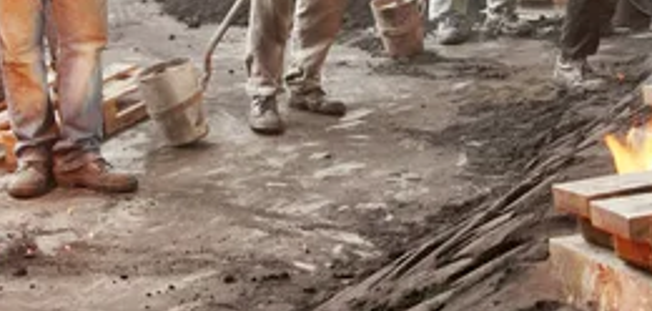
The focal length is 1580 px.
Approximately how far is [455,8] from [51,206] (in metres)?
4.06

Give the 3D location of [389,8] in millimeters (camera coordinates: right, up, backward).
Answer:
(383, 880, -9469)

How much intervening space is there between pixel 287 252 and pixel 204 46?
167 inches

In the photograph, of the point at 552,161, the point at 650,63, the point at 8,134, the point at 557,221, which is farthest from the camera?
the point at 650,63

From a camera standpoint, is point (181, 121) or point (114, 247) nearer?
point (114, 247)

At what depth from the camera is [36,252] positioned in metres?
6.18

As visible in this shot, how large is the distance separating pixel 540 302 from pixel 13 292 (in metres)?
2.58

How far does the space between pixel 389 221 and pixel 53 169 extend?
63.9 inches

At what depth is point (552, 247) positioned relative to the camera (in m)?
3.74

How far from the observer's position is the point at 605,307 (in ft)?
11.5

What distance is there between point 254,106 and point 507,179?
159 centimetres

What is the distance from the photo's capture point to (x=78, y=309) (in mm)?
5532

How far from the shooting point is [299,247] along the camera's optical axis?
613cm

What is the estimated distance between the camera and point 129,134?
801 cm

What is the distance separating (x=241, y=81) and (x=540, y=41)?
2073mm

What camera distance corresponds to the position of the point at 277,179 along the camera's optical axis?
23.3 ft

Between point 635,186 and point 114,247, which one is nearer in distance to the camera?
point 635,186

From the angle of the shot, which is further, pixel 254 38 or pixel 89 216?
pixel 254 38

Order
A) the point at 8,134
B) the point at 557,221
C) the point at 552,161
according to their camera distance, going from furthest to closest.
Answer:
the point at 8,134 → the point at 552,161 → the point at 557,221

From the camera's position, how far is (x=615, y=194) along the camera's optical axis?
12.3ft

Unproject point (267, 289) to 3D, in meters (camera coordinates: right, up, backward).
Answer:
(-0.21, -0.48, -5.65)

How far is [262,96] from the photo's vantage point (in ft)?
26.1

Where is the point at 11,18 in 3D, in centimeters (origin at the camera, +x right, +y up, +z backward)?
(-135, 59, -690)
